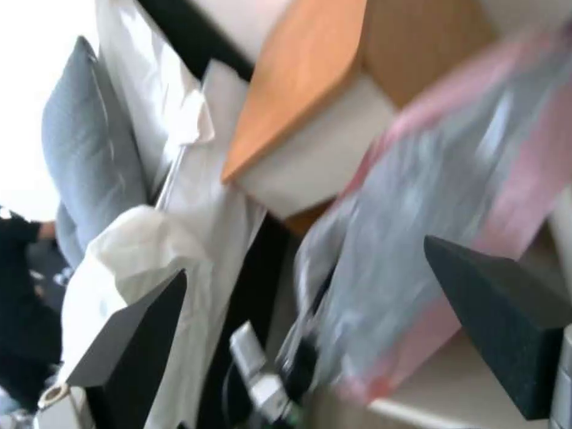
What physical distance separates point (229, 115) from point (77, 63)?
338 mm

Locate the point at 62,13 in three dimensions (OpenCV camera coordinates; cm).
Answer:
(-60.0, -40.4, 78.7)

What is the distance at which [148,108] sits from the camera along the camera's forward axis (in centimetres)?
72.1

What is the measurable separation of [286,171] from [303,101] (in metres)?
0.153

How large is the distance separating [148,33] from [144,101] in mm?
118

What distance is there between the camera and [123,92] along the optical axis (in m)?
0.710

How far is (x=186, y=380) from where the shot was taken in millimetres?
553

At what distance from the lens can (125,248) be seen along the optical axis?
488mm

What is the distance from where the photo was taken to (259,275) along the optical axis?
710 millimetres

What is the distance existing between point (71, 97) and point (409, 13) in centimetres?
69.3

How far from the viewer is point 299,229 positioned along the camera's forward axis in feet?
2.360

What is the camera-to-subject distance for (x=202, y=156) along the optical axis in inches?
27.30

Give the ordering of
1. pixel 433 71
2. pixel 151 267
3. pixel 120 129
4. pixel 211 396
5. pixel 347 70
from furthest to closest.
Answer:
pixel 120 129 > pixel 211 396 > pixel 151 267 > pixel 433 71 > pixel 347 70

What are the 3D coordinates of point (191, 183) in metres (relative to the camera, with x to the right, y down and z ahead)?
(-0.214, -0.052, 0.668)

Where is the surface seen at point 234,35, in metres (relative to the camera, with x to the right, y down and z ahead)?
(-0.137, -0.357, 0.786)

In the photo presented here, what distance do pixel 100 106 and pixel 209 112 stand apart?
23.9 cm

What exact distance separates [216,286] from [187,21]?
50.3 centimetres

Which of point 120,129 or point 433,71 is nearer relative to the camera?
point 433,71

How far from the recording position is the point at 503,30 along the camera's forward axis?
1.929ft

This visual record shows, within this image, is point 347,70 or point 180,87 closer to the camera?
point 347,70

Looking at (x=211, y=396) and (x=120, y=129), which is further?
(x=120, y=129)

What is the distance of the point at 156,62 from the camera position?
71.0cm

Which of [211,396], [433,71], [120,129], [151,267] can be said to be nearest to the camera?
[433,71]
